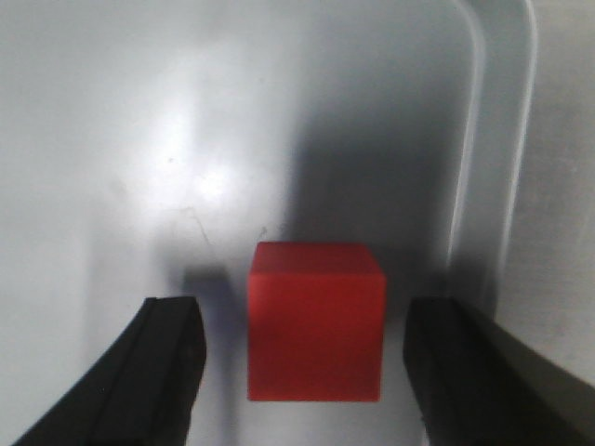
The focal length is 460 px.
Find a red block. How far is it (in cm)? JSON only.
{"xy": [317, 295], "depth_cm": 11.3}
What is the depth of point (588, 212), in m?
0.145
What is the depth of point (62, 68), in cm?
13.4
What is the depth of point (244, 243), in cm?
14.4
